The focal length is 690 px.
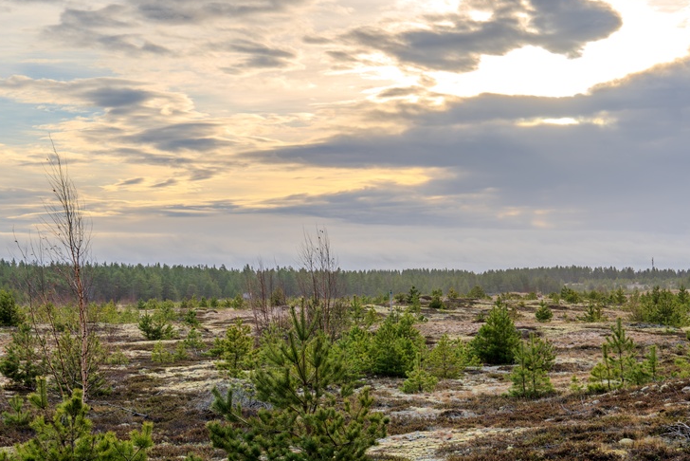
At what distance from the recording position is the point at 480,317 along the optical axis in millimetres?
59155

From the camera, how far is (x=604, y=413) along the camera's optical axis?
62.4ft

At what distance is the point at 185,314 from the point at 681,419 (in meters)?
60.1

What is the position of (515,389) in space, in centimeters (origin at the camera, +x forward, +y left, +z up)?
(2540, -640, -598)

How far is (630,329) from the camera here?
5318 cm

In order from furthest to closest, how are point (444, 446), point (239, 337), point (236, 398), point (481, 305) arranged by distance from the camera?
point (481, 305) > point (239, 337) > point (236, 398) > point (444, 446)

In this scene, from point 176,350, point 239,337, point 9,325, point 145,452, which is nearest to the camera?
point 145,452

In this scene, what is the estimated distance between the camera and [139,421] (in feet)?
74.0

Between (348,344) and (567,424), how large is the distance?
13.1 m

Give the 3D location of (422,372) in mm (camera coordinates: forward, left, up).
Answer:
(28114, -3202, -5879)

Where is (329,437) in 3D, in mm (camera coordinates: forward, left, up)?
(11680, 267, -3564)

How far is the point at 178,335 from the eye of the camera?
176ft

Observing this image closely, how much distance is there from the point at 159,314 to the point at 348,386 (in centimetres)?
4631

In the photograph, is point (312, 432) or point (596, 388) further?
point (596, 388)

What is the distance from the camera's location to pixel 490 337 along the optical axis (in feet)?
114

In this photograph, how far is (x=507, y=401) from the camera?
2427 centimetres

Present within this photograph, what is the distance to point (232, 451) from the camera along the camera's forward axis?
12048 mm

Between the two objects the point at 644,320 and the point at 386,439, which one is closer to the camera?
the point at 386,439

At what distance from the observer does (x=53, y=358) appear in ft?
87.0

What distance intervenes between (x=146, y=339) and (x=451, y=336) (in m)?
22.2

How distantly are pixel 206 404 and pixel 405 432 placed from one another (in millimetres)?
8002

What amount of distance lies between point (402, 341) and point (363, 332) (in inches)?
129

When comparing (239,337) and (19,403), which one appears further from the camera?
(239,337)
